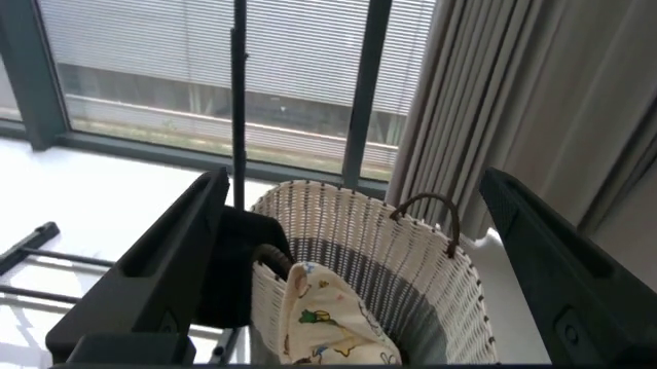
(1) Please report the distance between the lens and pixel (294, 16). A rough figure will do.
Solution: roughly 128 centimetres
(2) How far apart are pixel (294, 16) and pixel (162, 28) in real space, point to point? A rough figure will do.
Solution: roughly 56 centimetres
(3) Depth reading at pixel (88, 229)? A rough figure will do.
Solution: roughly 109 centimetres
(4) Give me the depth of pixel (162, 28). A rough figure will do.
Solution: roughly 136 centimetres
